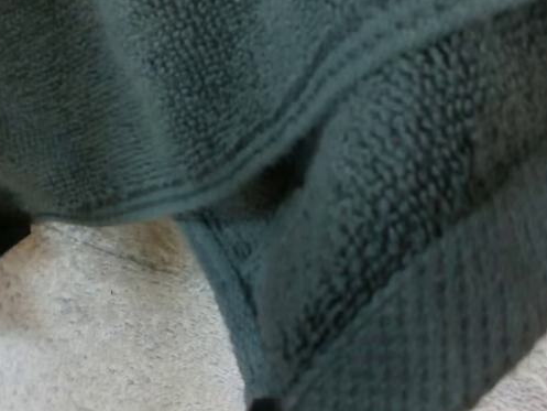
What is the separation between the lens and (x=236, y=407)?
0.236m

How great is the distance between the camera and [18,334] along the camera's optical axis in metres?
0.259

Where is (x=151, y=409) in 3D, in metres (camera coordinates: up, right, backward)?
(-0.078, -0.047, -0.255)

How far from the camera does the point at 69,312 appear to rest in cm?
24.3

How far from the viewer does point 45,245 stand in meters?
0.230

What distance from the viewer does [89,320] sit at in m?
0.241

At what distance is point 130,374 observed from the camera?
24.7cm

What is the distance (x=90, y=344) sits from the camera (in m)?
0.247

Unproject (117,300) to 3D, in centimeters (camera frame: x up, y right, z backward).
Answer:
(-3.3, -5.4, -23.1)

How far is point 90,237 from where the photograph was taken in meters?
0.222

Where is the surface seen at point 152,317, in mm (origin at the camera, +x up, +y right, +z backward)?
(-39, -42, -229)

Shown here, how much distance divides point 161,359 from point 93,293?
0.110ft

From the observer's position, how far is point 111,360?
24.7 cm
